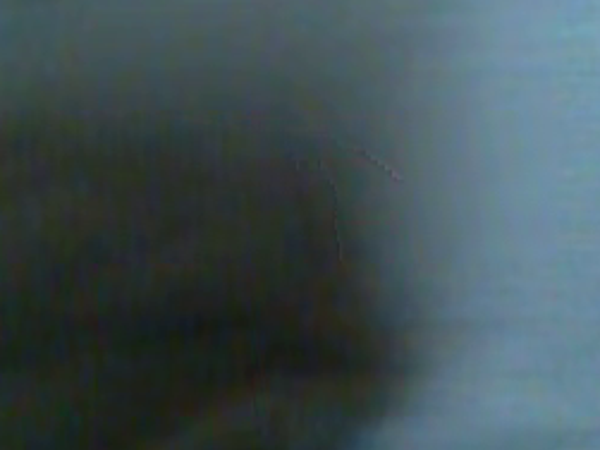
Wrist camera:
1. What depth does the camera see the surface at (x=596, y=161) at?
~0.095 meters.
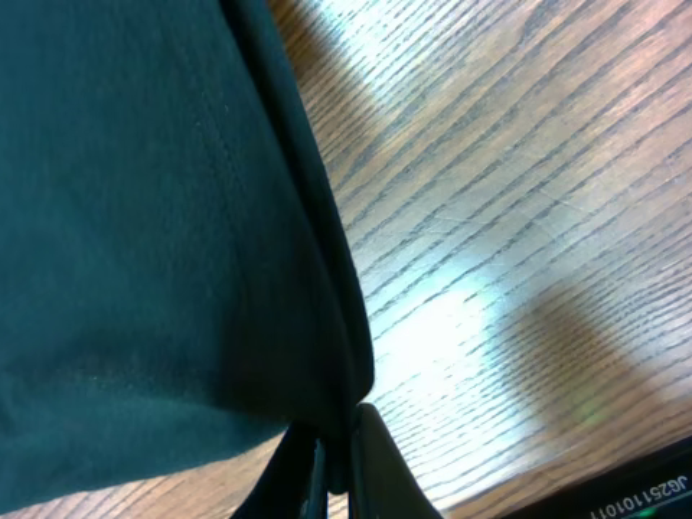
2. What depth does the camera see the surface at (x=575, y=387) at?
~0.221 meters.
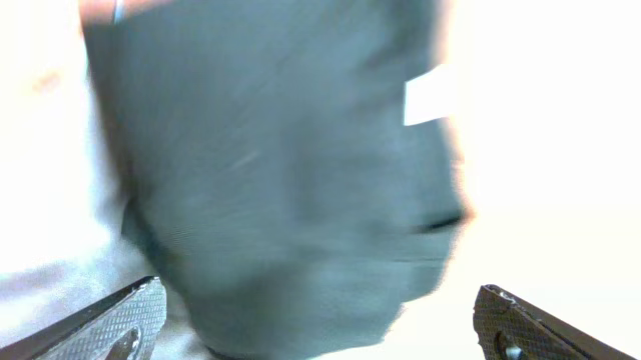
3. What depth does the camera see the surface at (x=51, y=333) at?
~0.061 meters.
